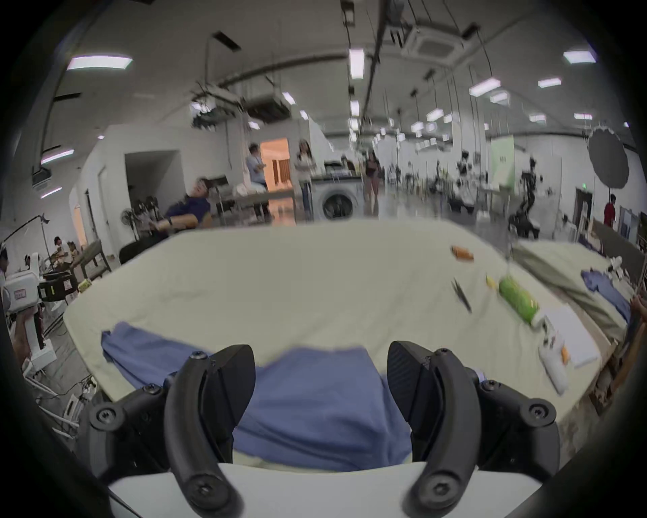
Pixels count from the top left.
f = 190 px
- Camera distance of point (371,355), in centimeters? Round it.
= 30
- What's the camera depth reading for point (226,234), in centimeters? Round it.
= 111
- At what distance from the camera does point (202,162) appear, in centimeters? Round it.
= 493
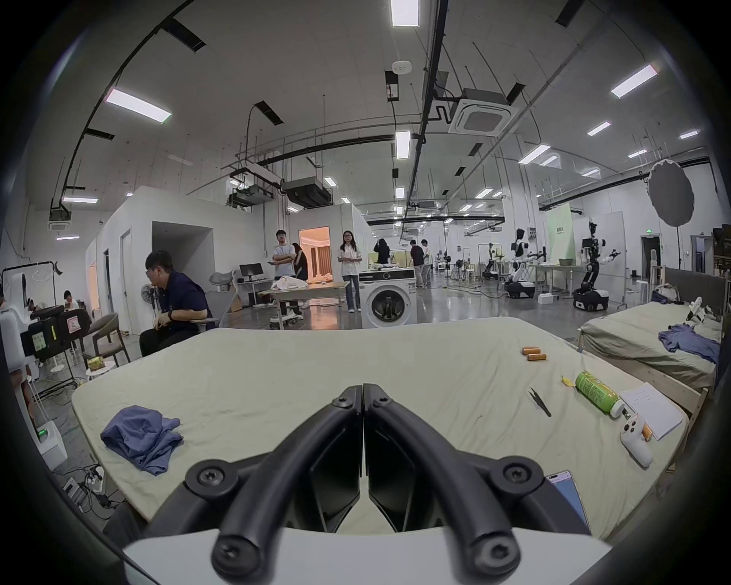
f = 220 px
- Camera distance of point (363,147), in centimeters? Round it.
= 681
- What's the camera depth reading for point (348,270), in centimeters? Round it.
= 414
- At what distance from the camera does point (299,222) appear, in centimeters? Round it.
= 728
